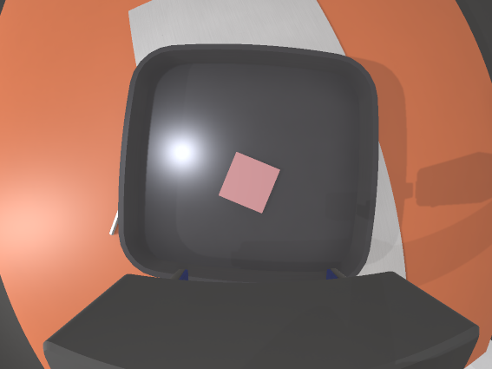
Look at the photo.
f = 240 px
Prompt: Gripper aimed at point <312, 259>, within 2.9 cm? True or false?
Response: false

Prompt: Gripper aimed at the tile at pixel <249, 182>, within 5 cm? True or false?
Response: false

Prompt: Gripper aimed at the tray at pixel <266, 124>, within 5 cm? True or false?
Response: false

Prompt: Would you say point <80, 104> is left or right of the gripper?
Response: For point <80, 104>, it's left.

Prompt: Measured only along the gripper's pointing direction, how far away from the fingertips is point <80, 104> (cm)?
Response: About 11.3 cm.

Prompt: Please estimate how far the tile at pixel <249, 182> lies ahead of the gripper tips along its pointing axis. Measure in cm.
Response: 9.7 cm in the pointing direction.

